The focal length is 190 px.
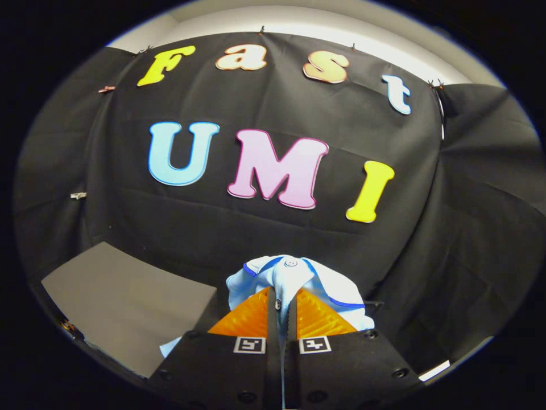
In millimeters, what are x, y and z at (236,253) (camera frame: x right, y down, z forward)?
(-170, 257, 828)

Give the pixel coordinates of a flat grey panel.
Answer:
(127, 302)

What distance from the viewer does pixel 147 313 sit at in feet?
0.720

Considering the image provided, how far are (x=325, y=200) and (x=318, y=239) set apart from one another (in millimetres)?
206

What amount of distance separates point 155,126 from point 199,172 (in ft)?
1.153

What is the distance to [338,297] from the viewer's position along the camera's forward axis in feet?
0.389

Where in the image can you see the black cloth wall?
[457, 238]

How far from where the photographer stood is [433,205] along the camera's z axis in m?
0.679

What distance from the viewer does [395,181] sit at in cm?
70.7

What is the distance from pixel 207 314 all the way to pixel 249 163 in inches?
24.15

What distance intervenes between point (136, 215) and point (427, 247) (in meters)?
1.483

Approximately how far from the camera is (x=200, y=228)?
0.797m

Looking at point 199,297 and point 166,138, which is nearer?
point 199,297

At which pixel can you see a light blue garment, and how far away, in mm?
(289, 277), 130 mm

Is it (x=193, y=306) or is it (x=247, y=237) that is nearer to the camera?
(x=193, y=306)

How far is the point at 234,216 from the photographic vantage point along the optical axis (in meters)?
0.782

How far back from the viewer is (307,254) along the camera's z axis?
2.694 feet

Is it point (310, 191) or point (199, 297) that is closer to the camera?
point (199, 297)

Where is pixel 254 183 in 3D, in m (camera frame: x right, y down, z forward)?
(-0.075, -0.099, 0.745)

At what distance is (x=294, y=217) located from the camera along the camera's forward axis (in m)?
0.775

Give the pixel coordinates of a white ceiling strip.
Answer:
(315, 28)
